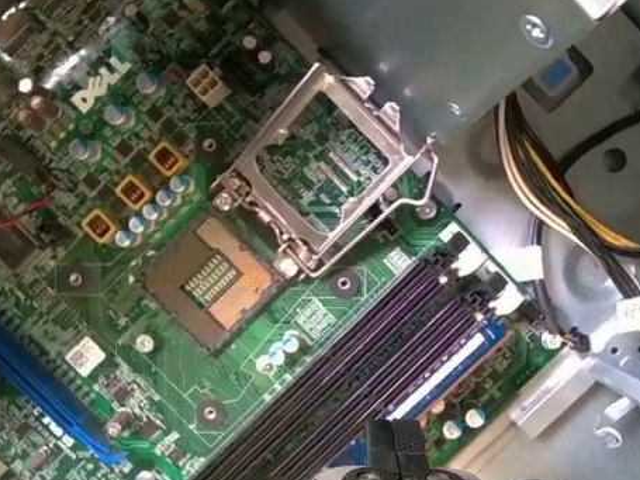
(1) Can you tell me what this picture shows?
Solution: It shows the inside of a computer case, with a green Dell motherboard, an open processor socket, memory slots and some bundled wires at the right.
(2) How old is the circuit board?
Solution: I can't tell its age from the photo.
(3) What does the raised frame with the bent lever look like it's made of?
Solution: It looks like it's made of metal.
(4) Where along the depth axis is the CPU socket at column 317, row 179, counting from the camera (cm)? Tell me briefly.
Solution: Its depth is about 22.0 cm.
